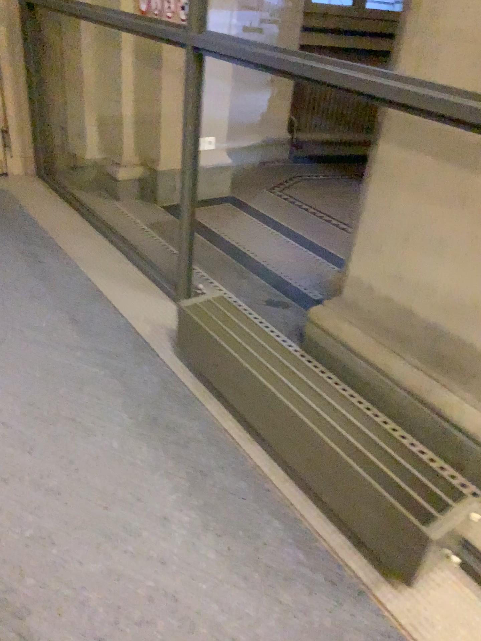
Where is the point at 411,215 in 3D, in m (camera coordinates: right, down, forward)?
(0.60, -0.34, 1.86)

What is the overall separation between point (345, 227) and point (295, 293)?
105 cm

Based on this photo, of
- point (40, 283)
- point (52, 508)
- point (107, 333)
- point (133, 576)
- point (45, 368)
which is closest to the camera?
point (133, 576)

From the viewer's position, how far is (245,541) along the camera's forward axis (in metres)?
1.50

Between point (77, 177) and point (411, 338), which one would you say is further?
point (77, 177)

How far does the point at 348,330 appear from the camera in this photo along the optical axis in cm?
217

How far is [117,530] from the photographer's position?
149 centimetres

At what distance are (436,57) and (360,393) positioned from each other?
1.25 meters

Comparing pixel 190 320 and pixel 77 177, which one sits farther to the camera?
pixel 77 177

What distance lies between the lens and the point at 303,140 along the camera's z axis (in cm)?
472

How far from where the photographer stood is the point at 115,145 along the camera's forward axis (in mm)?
3621

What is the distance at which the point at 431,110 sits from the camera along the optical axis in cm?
124

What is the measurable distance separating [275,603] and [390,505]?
15.2 inches

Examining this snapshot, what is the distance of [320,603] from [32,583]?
0.73 m

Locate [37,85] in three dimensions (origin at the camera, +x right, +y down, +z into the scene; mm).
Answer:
(-1406, -1591, 3695)

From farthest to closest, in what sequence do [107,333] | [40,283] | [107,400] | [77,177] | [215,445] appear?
[77,177], [40,283], [107,333], [107,400], [215,445]

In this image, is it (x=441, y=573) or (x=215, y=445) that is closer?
(x=441, y=573)

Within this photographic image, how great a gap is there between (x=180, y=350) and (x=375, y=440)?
3.16 feet

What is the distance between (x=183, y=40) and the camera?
2.02m

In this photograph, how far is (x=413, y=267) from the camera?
6.27ft

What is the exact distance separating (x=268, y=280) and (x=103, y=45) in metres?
1.81

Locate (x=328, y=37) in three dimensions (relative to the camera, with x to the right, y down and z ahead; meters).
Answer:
(0.71, -2.22, 4.28)

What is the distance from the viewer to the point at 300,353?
2.32 metres
